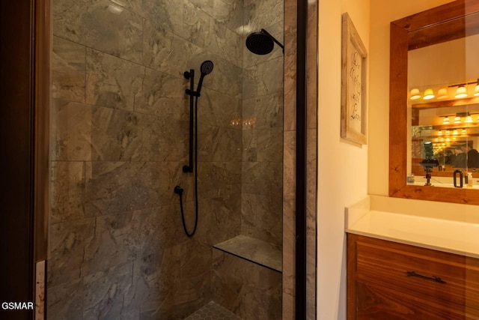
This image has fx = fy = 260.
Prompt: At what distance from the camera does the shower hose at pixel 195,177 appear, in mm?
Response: 1534 mm.

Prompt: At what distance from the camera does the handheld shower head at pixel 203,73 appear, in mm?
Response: 1523 mm.

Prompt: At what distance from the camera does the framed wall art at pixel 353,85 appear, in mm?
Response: 1262 mm.

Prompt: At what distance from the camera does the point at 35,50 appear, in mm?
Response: 533 mm.

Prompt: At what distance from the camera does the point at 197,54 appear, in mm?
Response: 1530 mm.

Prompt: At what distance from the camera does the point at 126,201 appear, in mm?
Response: 1228 mm.

